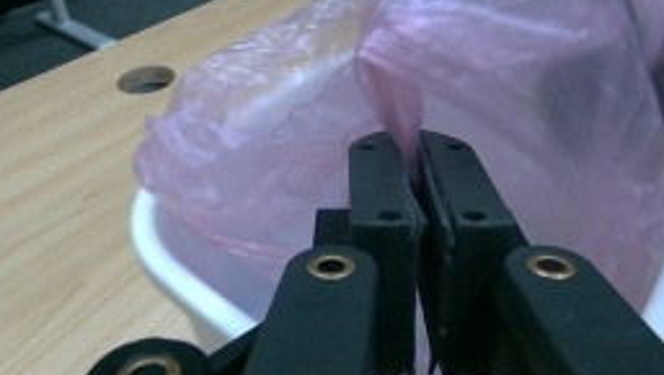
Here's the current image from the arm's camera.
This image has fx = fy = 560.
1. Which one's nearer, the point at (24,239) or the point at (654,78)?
The point at (654,78)
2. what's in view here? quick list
A translucent plastic bag in a white bin, black gripper jaws and a wooden tabletop with a round hole.
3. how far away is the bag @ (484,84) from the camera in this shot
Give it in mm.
Approximately 104 mm
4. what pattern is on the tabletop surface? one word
Woodgrain
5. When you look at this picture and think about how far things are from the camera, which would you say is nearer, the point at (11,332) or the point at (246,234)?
The point at (246,234)
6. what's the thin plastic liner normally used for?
It lines a bin to hold rubbish and keep the bin clean.
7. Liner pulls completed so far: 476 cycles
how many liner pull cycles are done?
476 cycles
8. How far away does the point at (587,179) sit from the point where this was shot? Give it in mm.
Approximately 115 mm
